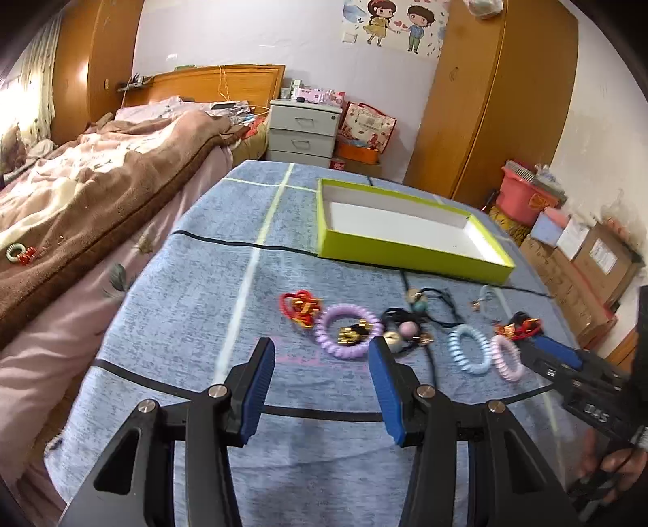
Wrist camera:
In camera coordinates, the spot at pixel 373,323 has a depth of 194 mm.
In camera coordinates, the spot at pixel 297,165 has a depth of 456 mm.
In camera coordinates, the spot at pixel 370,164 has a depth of 1546 mm.
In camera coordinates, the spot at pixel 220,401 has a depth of 70 mm.
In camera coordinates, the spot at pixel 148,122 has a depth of 962 mm.
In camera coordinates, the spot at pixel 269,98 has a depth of 1338 mm.
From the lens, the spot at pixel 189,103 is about 1185 mm away.
